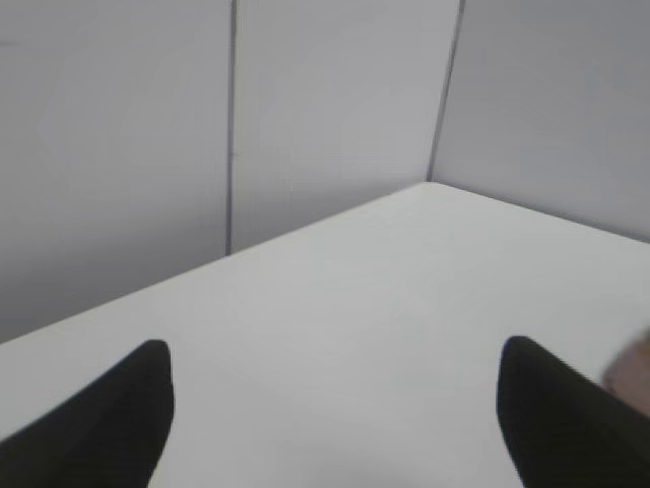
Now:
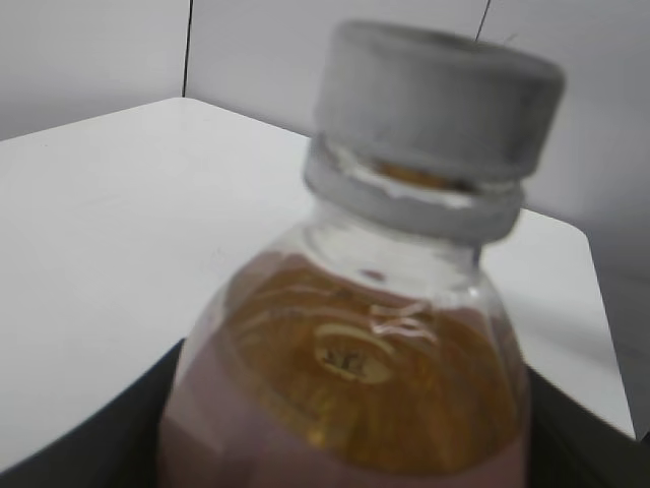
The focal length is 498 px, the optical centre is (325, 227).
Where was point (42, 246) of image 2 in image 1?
[362, 304]
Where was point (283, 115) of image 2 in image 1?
[521, 194]
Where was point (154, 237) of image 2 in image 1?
[436, 301]
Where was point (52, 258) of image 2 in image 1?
[371, 313]
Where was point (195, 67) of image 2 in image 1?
[439, 157]
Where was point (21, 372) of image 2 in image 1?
[375, 391]
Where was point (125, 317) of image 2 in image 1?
[431, 361]
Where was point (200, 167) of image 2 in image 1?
[456, 243]
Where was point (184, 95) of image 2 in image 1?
[429, 179]
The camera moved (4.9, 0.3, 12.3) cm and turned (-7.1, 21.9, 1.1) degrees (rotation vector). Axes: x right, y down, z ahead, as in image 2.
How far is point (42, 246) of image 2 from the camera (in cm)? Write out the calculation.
Same point in image 1: (362, 304)
Lens distortion: small
Corrected for the turn = (362, 304) rotated by (7.1, -21.9, -1.1) degrees = (168, 244)
Parallax in x = 168 − 42 = 126 px
Pixels from centre = 168 − 325 = -157 px
Depth = (focal length × move right − pixels from centre × move ahead) / parallax = (498 × 4.9 − (-157) × 12.3) / 126 = (2440.2 − (-1931.1)) / 126 = 4371.3 / 126 = 34.7 cm
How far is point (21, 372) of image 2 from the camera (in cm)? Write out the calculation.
Same point in image 1: (375, 391)
Lens distortion: small
Corrected for the turn = (375, 391) rotated by (7.1, -21.9, -1.1) degrees = (185, 330)
Parallax in x = 185 − 21 = 164 px
Pixels from centre = 185 − 325 = -140 px
Depth = (focal length × move right − pixels from centre × move ahead) / parallax = (498 × 4.9 − (-140) × 12.3) / 164 = (2440.2 − (-1722)) / 164 = 4162.2 / 164 = 25.4 cm
